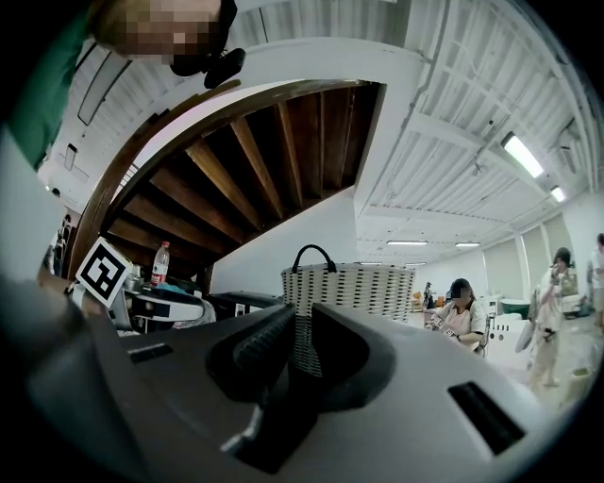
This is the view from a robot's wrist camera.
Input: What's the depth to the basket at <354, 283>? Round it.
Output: Measured from the camera, the basket at <354, 283> is 31 cm away.
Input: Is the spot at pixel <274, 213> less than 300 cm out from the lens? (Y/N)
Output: Y
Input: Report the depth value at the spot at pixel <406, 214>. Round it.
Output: The distance between the lens and the spot at pixel <406, 214> is 241 cm.
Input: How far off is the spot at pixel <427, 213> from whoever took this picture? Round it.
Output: The estimated depth of the spot at pixel <427, 213> from the camera is 238 cm.
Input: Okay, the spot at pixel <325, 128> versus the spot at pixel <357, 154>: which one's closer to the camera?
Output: Of the spot at pixel <325, 128> and the spot at pixel <357, 154>, the one in front from the camera's view is the spot at pixel <325, 128>.
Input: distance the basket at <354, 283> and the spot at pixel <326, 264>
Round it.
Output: Measured in 3D, the distance from the basket at <354, 283> to the spot at pixel <326, 264> is 8 cm.
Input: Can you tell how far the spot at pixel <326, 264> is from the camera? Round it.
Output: The camera is separated from the spot at pixel <326, 264> by 35 cm.
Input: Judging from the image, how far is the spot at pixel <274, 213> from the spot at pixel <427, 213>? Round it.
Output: Going straight from the spot at pixel <274, 213> to the spot at pixel <427, 213> covers 296 cm.
